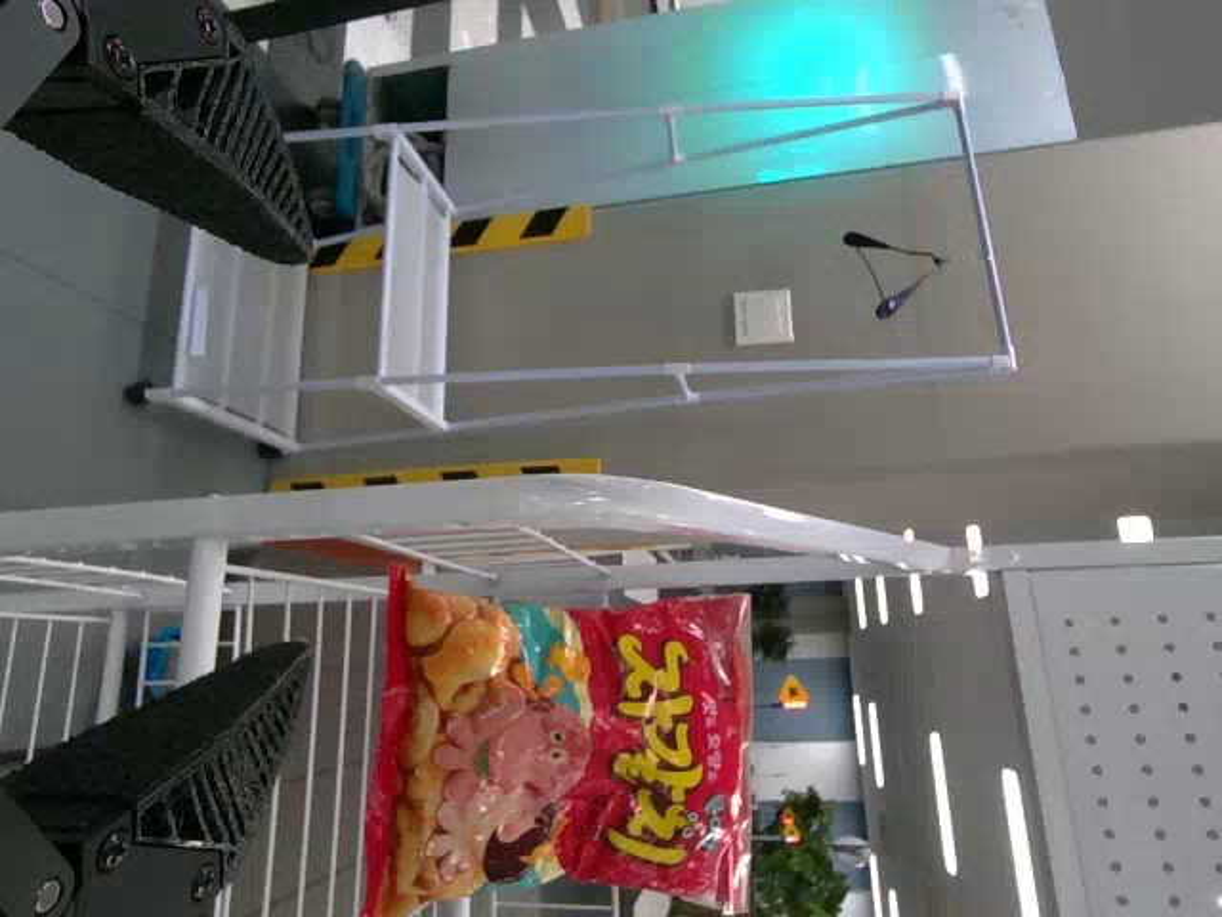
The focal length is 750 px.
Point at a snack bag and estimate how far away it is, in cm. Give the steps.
Pixel: (558, 740)
Edge pixels: (380, 743), (744, 750)
Size in pixels = √((744 − 380)² + (750 − 743)²) = 364 px
Real size ≈ 20.3 cm
Depth = focal length × real size ÷ size in pixels = 750 × 20.3 ÷ 364 = 41.8 cm
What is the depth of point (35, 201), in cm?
122.2
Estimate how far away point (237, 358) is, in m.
1.564
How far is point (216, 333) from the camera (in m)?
1.503
